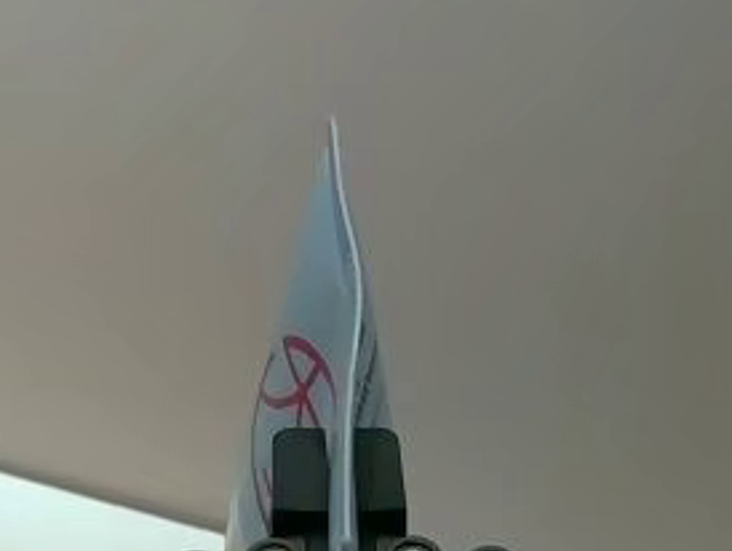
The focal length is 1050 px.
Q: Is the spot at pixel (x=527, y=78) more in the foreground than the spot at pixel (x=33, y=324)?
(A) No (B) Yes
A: B
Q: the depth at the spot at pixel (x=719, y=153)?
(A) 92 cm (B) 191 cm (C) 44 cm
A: C
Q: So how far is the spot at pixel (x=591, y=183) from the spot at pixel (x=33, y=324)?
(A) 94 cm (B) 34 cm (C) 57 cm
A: B
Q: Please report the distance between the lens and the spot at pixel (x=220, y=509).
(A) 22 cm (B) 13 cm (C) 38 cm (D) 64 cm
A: D
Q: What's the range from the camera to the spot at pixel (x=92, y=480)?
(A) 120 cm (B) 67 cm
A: B
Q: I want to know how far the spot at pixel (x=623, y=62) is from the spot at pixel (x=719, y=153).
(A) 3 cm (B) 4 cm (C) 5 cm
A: C
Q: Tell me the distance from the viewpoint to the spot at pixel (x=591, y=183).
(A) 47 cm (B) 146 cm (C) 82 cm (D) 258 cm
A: A
